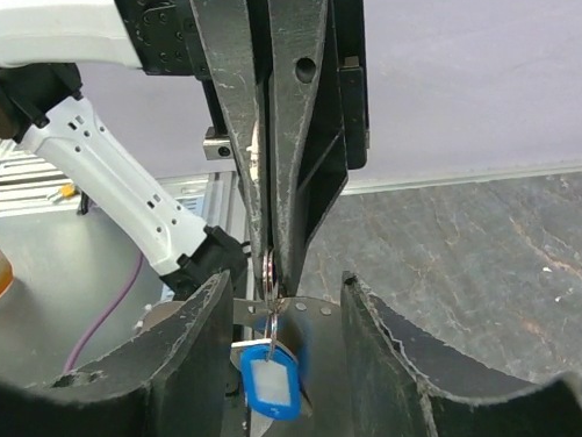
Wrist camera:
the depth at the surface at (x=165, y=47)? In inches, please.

The camera is 12.3 inches from the surface at (x=165, y=47).

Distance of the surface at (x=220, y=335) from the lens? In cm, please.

Somewhere near 11.7 centimeters.

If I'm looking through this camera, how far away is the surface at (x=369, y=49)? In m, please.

It's about 0.718 meters away.

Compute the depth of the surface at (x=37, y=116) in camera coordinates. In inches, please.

Roughly 17.7 inches from the viewpoint.

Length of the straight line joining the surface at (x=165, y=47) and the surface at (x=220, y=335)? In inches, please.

Around 9.7 inches, point to point.

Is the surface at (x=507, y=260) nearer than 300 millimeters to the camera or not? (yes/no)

no

